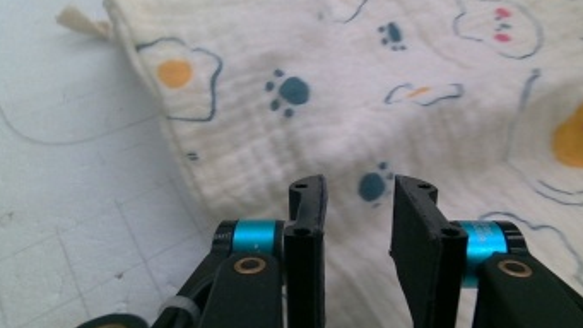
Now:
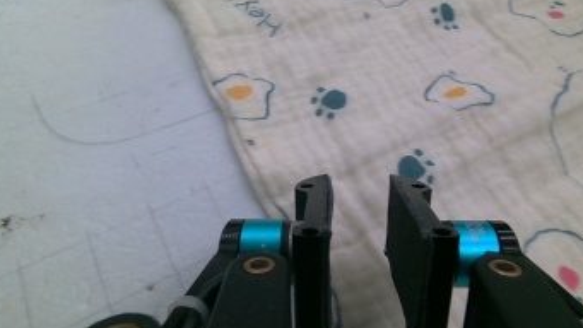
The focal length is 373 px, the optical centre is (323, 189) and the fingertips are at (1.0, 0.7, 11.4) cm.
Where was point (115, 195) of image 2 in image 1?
[82, 192]
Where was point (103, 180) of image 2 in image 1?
[70, 178]
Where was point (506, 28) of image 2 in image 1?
[454, 50]
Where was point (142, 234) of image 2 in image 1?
[110, 227]
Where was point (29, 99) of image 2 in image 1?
out of view
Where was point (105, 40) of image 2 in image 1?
[66, 43]
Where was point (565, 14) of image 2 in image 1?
[511, 37]
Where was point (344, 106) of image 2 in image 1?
[305, 102]
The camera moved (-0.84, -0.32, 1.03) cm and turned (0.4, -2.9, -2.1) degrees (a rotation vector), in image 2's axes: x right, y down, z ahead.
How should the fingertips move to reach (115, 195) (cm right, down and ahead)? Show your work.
Match in image 1: (82, 192)
Lens distortion: small
With the camera's turn undone = (82, 192) rotated by (-0.4, 2.9, 2.1) degrees = (108, 186)
Parallax in y = 186 − 195 = -9 px, too small to triangulate
Depth by eye ≈ 12.5 cm
Right of the camera = (x − centre x) × depth / focal length = (115 − 323) × 12.5 / 373 = -7.0 cm
Down from the camera = (y − centre y) × depth / focal length = (195 − 189) × 12.5 / 373 = 0.2 cm
From the fingertips = (right, down, depth) − fingertips = (-7.0, 0.2, 12.5) − (1.0, 0.7, 11.4) = (-8.0, -0.5, 1.1) cm
Between the fingers? no
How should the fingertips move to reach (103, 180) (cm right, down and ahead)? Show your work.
Match in image 1: (70, 178)
Lens distortion: small
With the camera's turn undone = (70, 178) rotated by (-0.4, 2.9, 2.1) degrees = (97, 172)
Parallax in y = 172 − 180 = -8 px, too small to triangulate
Depth by eye ≈ 12.8 cm
Right of the camera = (x − centre x) × depth / focal length = (103 − 323) × 12.8 / 373 = -7.5 cm
Down from the camera = (y − centre y) × depth / focal length = (180 − 189) × 12.8 / 373 = -0.3 cm
From the fingertips = (right, down, depth) − fingertips = (-7.5, -0.3, 12.8) − (1.0, 0.7, 11.4) = (-8.5, -1.0, 1.4) cm
Between the fingers? no
